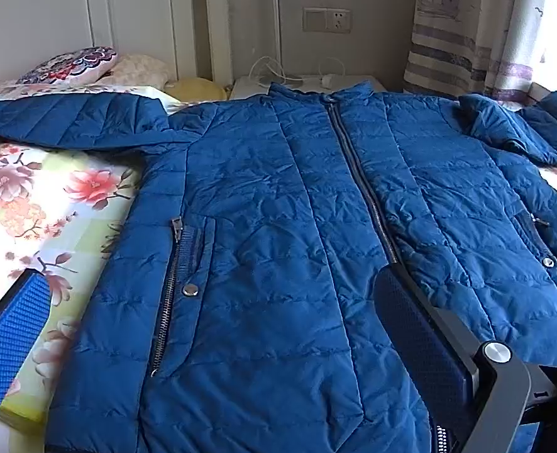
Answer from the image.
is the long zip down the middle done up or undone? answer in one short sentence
the long middle zip is done up.

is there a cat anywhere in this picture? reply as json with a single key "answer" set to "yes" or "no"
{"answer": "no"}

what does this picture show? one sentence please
a blue quilted jacket is spread out on a bed with flowery bedding, with gripper fingers in the foreground and a wall socket and striped curtain behind.

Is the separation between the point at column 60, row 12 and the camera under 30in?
no

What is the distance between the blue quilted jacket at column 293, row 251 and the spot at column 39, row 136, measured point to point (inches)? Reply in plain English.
It's about 14.6in.

